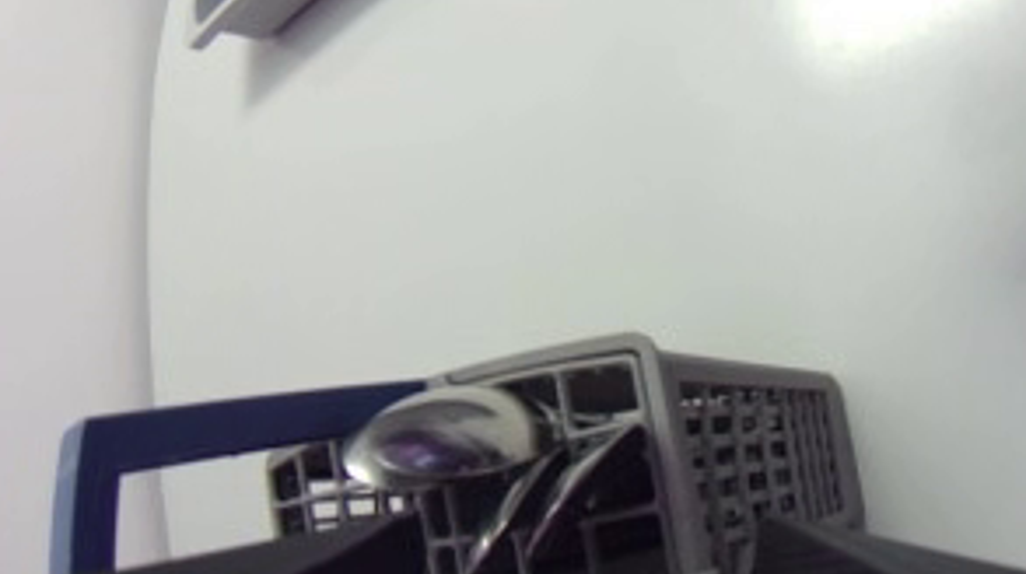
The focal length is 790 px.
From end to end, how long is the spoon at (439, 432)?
41 mm
